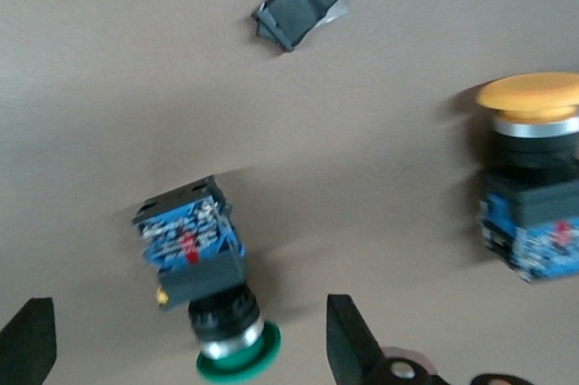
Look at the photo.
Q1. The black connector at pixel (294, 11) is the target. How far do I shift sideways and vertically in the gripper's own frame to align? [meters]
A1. right: 0.038 meters; up: 0.107 meters

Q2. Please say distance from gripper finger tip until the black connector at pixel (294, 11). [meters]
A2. 0.116 meters

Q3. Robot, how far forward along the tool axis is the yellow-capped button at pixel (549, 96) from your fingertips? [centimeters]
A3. 1.2 centimeters

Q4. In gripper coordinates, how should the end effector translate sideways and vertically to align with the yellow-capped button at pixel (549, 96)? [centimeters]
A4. right: 13.2 centimeters; up: 7.5 centimeters

